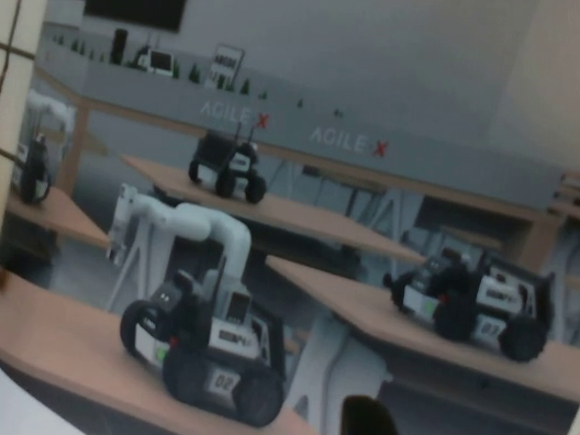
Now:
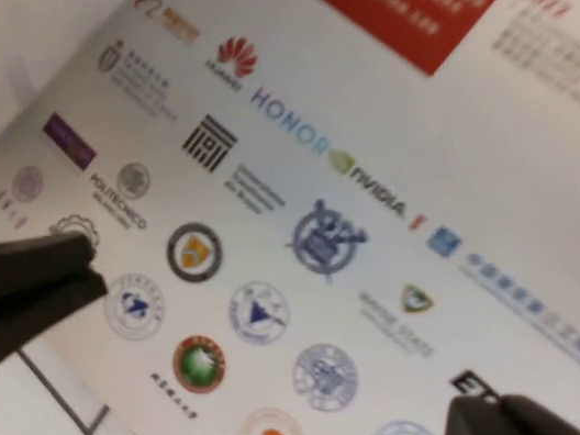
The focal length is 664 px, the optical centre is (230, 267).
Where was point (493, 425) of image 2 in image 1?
on the gripper
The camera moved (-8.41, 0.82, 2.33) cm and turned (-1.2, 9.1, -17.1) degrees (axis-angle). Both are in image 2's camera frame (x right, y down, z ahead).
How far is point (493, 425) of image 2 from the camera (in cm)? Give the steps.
Same point in image 1: it moves with the camera, so can't triangulate
Depth by eye ≈ 10.3 cm
